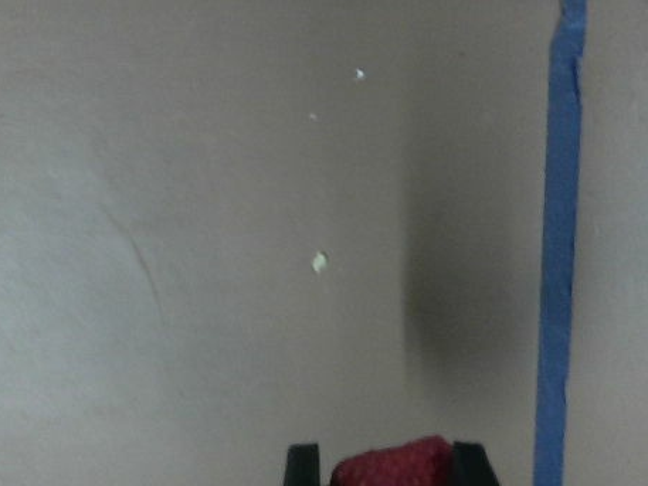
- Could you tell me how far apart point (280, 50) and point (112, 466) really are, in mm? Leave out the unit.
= 137
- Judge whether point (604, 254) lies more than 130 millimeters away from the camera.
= yes
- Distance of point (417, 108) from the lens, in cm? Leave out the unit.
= 18.5
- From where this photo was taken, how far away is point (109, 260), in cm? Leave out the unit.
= 19.2
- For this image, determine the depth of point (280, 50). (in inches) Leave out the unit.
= 7.1
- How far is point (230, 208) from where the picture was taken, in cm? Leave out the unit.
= 19.0
